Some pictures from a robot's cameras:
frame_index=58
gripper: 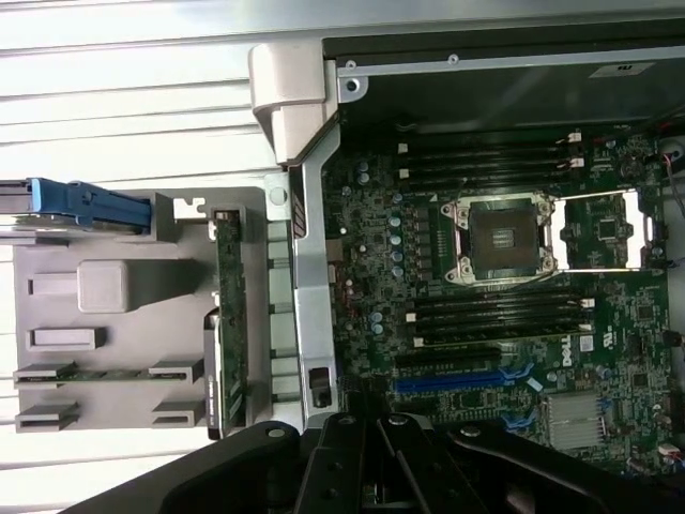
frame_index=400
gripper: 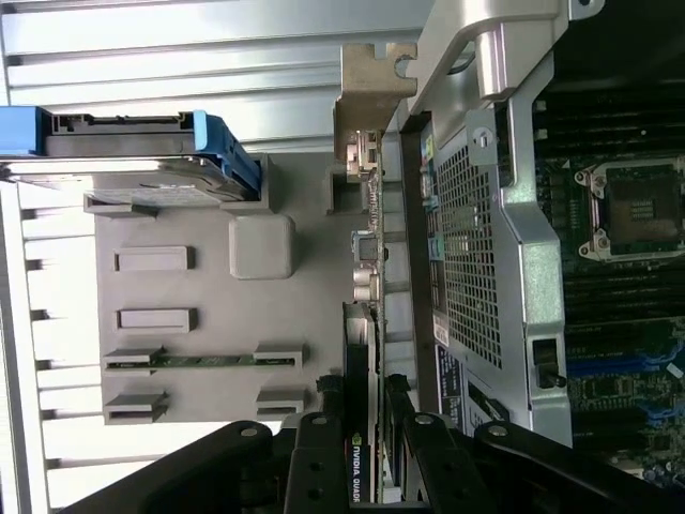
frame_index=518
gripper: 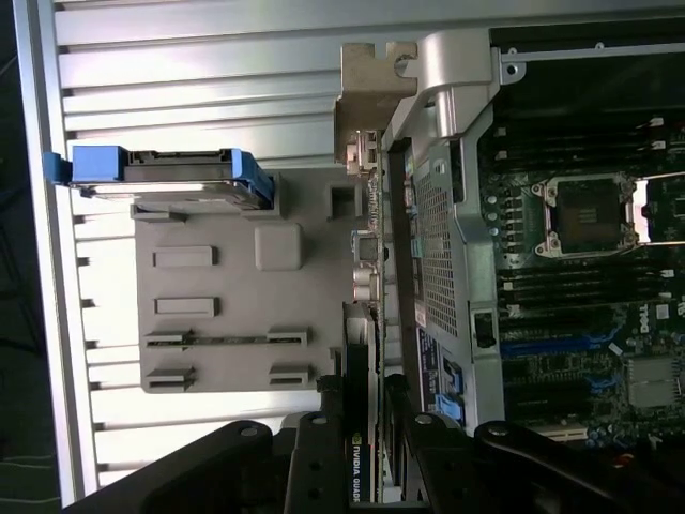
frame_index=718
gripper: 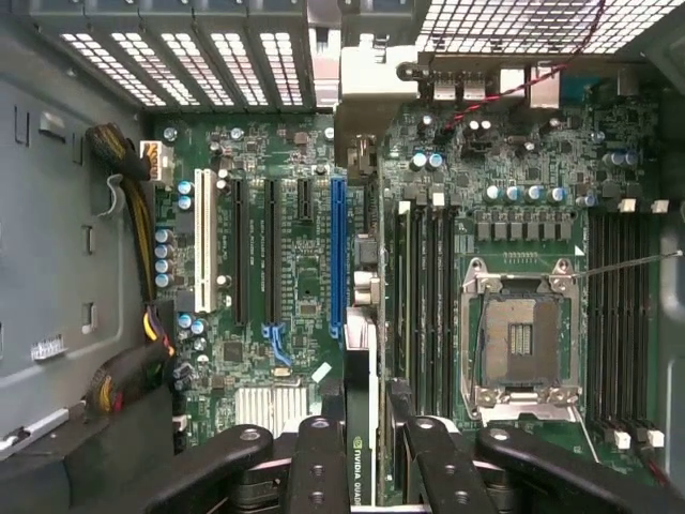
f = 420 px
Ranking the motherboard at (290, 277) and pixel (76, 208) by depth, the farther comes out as the motherboard at (290, 277).
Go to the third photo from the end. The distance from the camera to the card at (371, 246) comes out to 15.5 centimetres.
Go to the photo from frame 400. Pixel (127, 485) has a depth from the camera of 7.9 centimetres.
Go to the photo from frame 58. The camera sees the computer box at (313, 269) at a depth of 21.1 centimetres.
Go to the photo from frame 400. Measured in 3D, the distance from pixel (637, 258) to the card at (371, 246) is 27.0 centimetres.
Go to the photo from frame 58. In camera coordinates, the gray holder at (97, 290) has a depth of 22.4 centimetres.
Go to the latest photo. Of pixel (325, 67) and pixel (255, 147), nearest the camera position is pixel (325, 67).
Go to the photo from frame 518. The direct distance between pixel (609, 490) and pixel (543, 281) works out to 33.8 centimetres.
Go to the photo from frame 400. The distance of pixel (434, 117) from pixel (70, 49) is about 28.9 centimetres.
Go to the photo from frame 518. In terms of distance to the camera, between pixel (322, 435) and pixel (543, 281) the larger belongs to pixel (543, 281).
